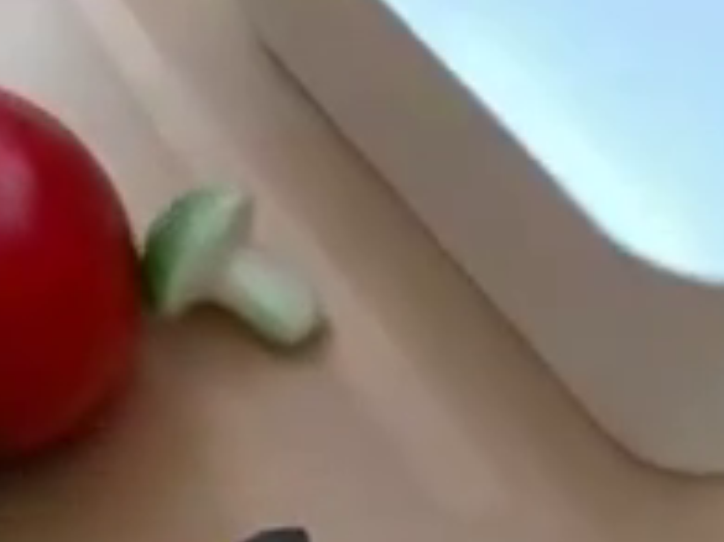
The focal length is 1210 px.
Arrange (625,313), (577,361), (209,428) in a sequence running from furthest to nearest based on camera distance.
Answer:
1. (209,428)
2. (577,361)
3. (625,313)

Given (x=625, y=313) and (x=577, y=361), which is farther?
(x=577, y=361)

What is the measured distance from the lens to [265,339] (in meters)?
0.253

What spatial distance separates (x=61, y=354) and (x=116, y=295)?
0.015m

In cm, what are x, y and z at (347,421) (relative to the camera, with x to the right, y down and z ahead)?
(-0.3, 3.0, 24.0)

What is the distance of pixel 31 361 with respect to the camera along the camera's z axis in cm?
21.6

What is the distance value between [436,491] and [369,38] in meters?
0.084

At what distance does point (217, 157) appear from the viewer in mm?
283

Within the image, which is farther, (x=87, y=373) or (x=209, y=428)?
(x=209, y=428)

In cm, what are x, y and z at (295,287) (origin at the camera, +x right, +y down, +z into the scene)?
(-1.3, 0.4, 24.5)

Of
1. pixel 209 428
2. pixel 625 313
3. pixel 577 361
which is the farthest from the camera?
pixel 209 428

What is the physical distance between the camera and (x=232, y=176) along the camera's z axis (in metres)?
0.279

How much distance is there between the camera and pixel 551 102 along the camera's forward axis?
0.273 meters

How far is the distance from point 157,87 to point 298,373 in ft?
0.289

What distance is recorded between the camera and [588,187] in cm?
25.9

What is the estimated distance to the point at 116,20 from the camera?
31.3 centimetres

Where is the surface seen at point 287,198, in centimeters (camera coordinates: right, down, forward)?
(-1.5, -1.5, 27.4)

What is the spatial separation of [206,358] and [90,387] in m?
0.032

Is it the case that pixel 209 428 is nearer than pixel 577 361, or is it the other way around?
pixel 577 361

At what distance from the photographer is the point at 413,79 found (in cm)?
19.4

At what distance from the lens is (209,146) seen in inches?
11.24

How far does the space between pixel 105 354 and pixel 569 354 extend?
83 mm

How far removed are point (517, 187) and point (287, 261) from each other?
0.305 feet
